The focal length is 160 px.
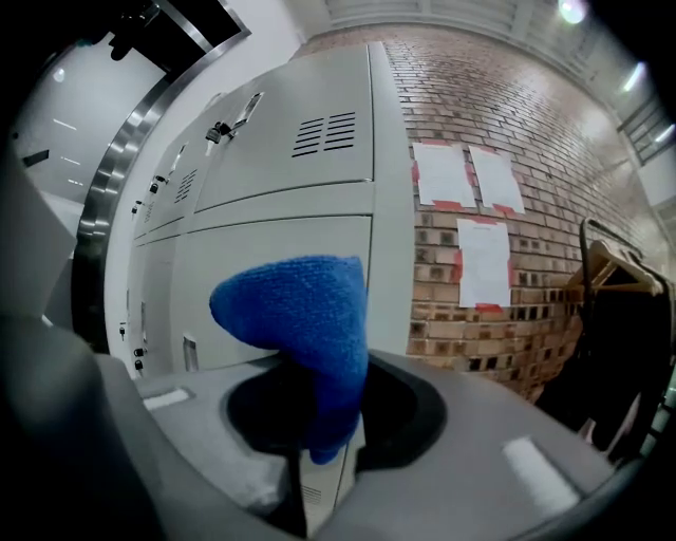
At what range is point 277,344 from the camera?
67 millimetres

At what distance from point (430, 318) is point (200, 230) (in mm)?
617

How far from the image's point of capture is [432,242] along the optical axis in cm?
49.9

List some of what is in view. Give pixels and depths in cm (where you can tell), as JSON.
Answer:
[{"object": "brick wall", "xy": [498, 116]}, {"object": "cloth", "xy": [301, 328], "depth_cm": 6.3}, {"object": "door", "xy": [277, 239], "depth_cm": 13.8}]

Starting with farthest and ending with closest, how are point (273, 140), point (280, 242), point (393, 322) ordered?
point (273, 140), point (280, 242), point (393, 322)

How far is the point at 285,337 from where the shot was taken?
0.212 ft

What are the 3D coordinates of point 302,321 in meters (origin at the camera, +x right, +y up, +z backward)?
(-0.015, -0.022, -0.063)

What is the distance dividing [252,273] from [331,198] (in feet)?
0.308

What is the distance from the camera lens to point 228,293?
0.241 feet

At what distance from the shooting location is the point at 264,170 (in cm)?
15.7

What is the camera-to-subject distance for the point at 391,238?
113mm

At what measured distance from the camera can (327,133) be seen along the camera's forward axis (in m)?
0.142

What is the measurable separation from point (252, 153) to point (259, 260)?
6.03 inches

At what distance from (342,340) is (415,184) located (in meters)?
0.656

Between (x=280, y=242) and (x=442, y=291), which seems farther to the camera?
(x=442, y=291)

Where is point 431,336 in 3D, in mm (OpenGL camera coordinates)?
(308, -226, -467)

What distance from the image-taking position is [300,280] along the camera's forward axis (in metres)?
0.063

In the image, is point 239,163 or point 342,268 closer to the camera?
point 342,268
